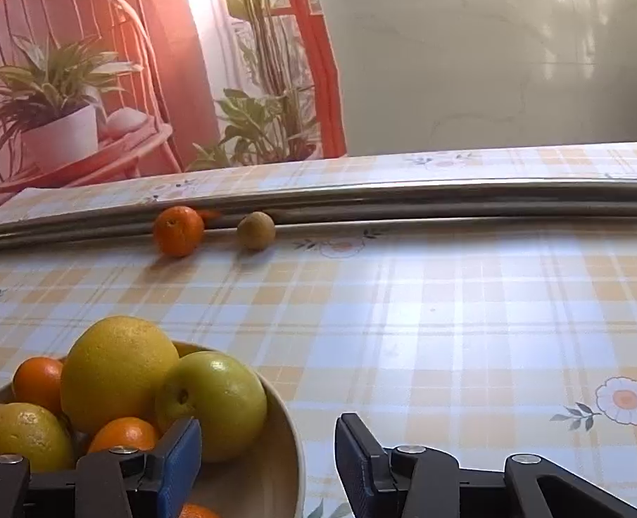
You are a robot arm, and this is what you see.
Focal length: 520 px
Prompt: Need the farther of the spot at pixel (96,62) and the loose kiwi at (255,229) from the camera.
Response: I think the spot at pixel (96,62).

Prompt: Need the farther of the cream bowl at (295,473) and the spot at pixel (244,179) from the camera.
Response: I think the spot at pixel (244,179).

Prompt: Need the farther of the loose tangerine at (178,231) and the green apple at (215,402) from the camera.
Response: I think the loose tangerine.

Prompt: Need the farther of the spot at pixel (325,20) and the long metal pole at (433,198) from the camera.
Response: I think the spot at pixel (325,20).

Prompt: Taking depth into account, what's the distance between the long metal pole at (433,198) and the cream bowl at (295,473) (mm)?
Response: It comes to 240 millimeters.

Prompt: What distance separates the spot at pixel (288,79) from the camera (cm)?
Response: 115.4 centimeters or so.

